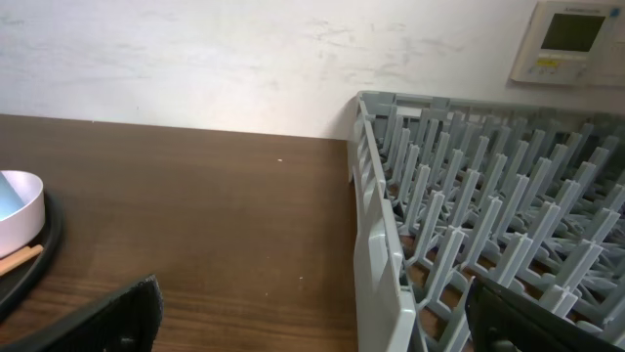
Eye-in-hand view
Taking min over x of the image's centre point and the shallow black tray @ column 22, row 278, which would be picked, the object or the centre?
the object
If the shallow black tray @ column 22, row 278 swapped spots with whatever lies at the centre of the frame, would the centre item head right or left?
left
